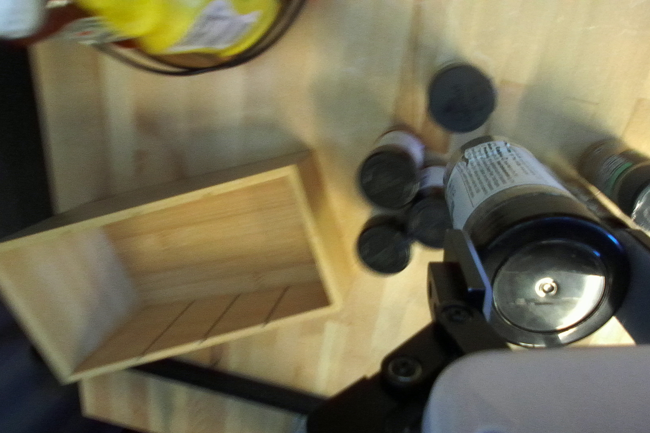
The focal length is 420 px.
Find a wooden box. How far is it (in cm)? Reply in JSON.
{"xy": [177, 266], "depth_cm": 47.7}
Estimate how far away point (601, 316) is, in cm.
15.2
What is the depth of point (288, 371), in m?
0.529
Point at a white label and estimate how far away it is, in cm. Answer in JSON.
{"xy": [500, 167], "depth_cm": 20.2}
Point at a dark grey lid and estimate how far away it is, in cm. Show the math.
Position in the image: (383, 241)
Endpoints: (356, 248), (410, 249)
Apparent size = √((410 − 356)² + (249 − 248)²) = 54 px
Physical size ≈ 4.1 cm
Depth = focal length × physical size ÷ apparent size = 420 × 4.1 ÷ 54 = 31.9 cm
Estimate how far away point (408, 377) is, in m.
0.098
